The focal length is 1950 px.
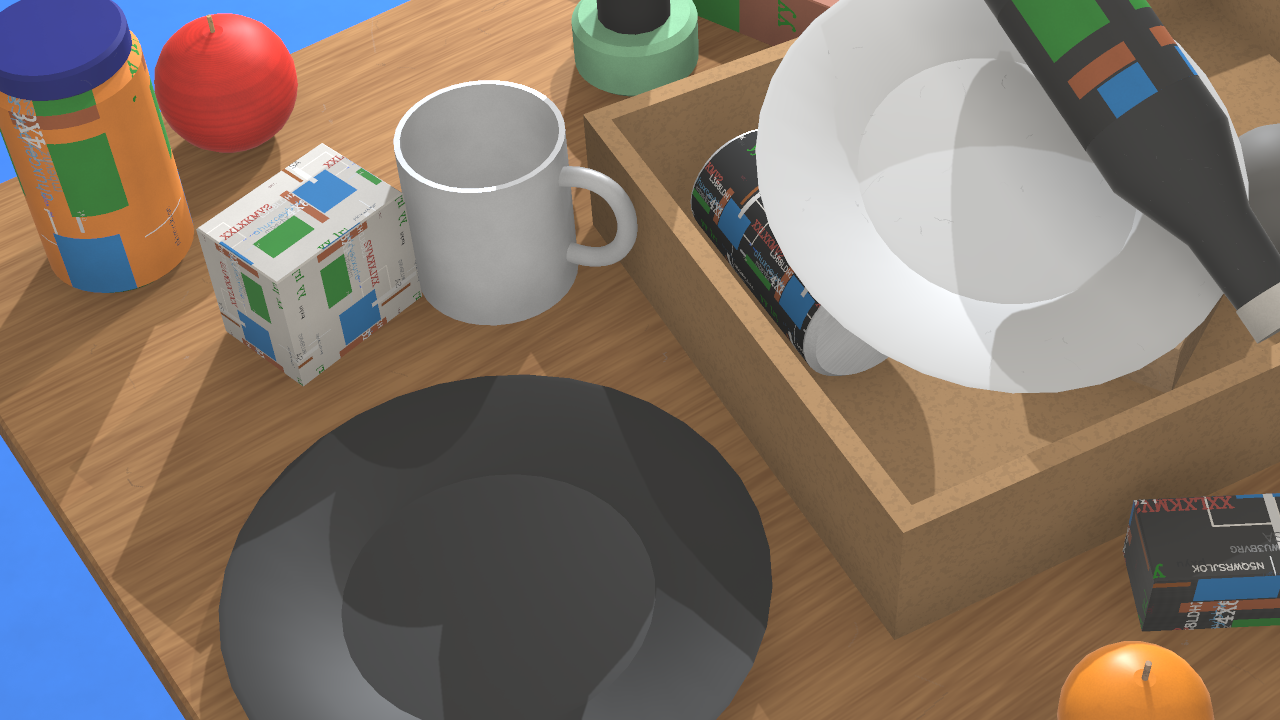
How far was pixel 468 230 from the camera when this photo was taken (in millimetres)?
933

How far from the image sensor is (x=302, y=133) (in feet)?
3.573

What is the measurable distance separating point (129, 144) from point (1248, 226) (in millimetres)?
526

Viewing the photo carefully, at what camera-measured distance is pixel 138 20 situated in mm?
2434

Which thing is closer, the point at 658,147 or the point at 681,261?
the point at 681,261

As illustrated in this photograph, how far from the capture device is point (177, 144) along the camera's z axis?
1088 mm

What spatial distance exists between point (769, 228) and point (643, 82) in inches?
7.51

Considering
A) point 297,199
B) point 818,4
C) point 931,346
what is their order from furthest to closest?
point 818,4 → point 297,199 → point 931,346

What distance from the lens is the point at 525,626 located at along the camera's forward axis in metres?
0.849

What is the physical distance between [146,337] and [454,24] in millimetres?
285

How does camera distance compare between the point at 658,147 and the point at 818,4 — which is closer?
the point at 658,147

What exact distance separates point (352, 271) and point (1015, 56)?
338 mm

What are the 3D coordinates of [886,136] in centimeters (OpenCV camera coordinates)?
(11.7, -10.6, 92.6)

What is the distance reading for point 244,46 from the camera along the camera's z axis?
103.6 centimetres

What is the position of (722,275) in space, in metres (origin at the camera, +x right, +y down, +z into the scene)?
(0.038, -0.039, 0.890)

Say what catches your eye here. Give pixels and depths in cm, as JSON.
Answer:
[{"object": "plate", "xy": [499, 564], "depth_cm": 87.3}, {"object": "jar", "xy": [90, 145], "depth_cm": 93.2}]

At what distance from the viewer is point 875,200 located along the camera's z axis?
35.87 inches

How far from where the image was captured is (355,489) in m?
0.898
